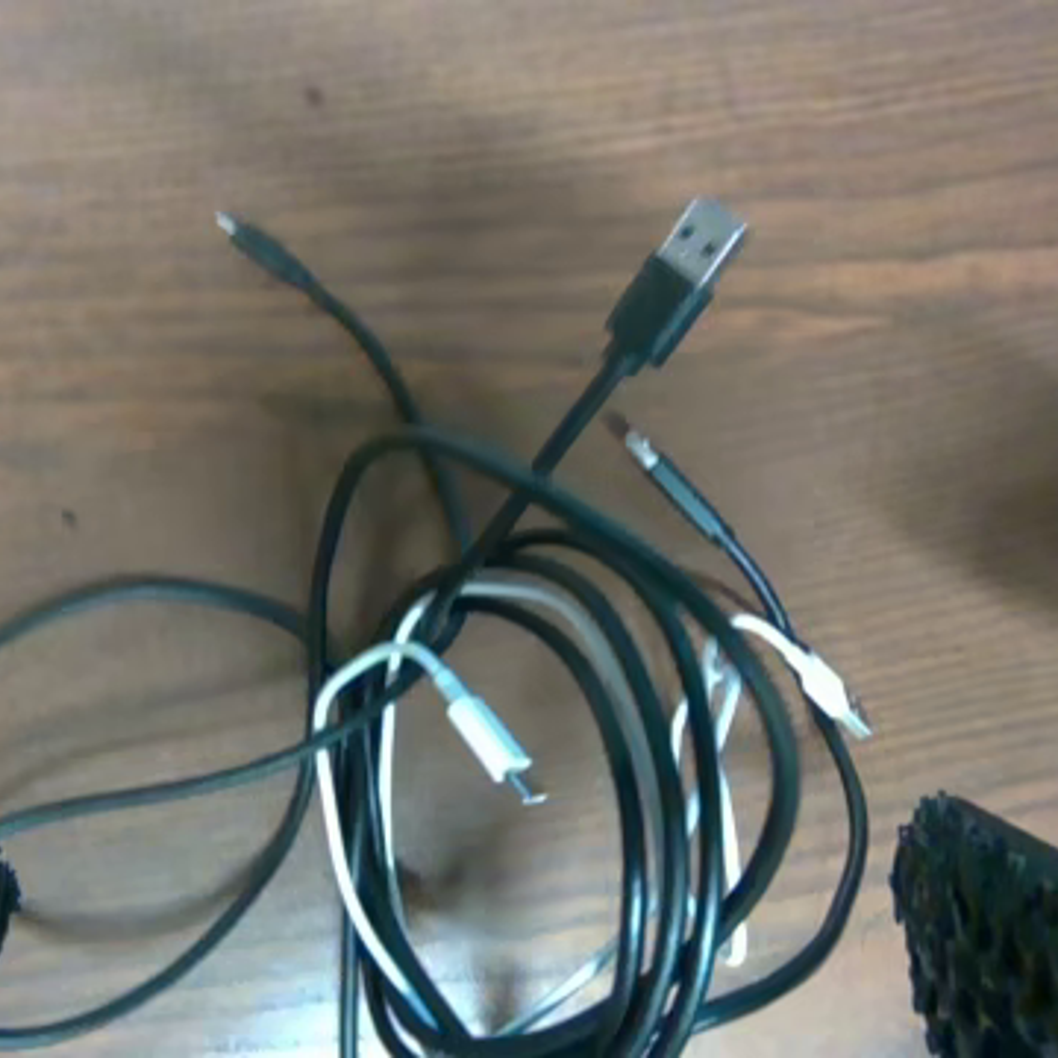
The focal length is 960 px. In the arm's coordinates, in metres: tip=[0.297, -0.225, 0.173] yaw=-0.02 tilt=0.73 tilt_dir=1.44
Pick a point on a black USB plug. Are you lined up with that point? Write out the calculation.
Black USB plug: pixel (662, 304)
Where the gripper would land if lowered vertically: (378, 819)
Error right in the picture ~ 0.086 m
Error up in the picture ~ 0.160 m
Picture right, in the arm's axes = (cos(yaw), sin(yaw)) = (cos(-0.02), sin(-0.02)) = (1.000, -0.020)
Picture up, in the arm's axes = (-sin(yaw), cos(yaw)) = (0.020, 1.000)
Move = error right * picture right + error up * picture up = 0.086 * (1.000, -0.020) + 0.160 * (0.020, 1.000) = (0.089, 0.158) m
New position = tip + move = (0.297, -0.225) + (0.089, 0.158) = (0.386, -0.067) m
Distance to move = sqrt(0.089**2 + 0.158**2) = 0.181 m
Lined up (within 0.02 m)? 0.181 >= 0.02, so no
